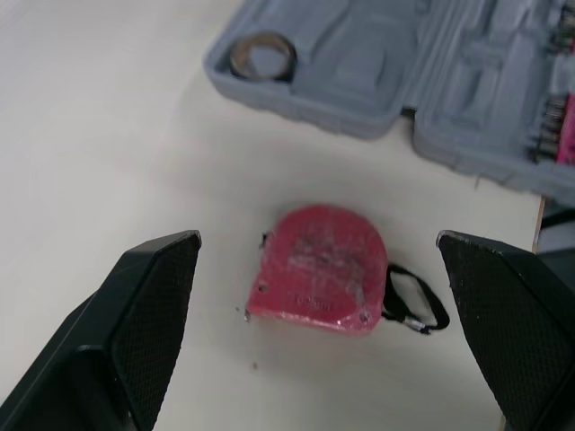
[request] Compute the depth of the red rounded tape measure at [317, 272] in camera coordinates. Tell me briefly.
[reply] Roughly 6.0 inches.
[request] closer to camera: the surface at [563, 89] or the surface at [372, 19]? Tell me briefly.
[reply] The surface at [563, 89] is nearer the lens.
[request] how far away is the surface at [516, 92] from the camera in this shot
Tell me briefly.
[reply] Around 7.9 inches.
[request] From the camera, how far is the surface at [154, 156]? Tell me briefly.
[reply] Depth: 8.1 inches.
